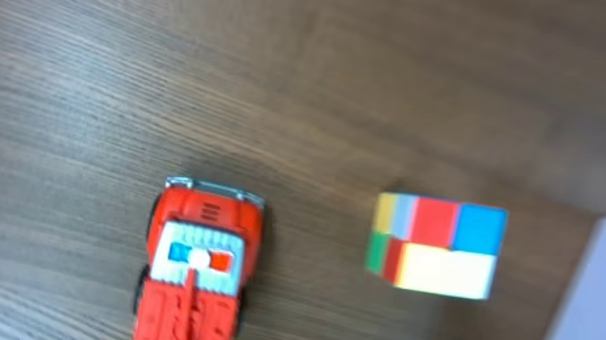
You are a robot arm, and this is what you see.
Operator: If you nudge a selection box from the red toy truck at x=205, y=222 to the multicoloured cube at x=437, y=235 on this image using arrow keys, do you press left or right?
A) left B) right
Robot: B) right
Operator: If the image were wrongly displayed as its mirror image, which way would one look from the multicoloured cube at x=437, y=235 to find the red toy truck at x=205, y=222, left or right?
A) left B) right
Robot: B) right
